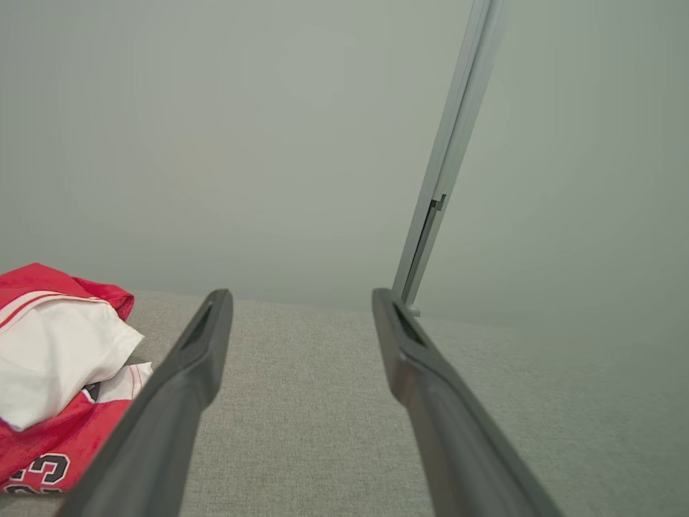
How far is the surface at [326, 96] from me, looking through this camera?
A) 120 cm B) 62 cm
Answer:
B
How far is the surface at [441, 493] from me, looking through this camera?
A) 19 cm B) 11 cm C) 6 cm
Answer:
C
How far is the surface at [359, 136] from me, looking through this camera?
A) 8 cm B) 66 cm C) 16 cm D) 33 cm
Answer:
B
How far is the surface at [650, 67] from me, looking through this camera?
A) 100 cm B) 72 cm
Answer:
B
